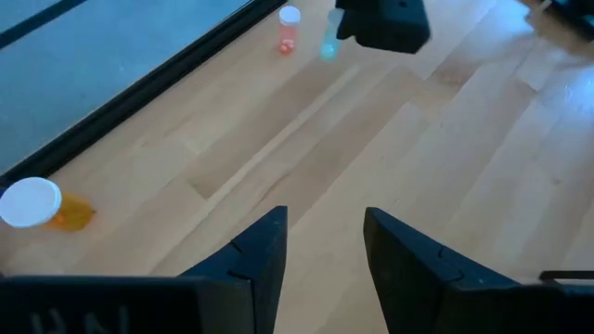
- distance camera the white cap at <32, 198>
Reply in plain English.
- About 27.8 cm from the camera.
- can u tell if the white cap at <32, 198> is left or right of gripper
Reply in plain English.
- Hmm, left.
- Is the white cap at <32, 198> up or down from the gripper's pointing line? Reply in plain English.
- It's down.
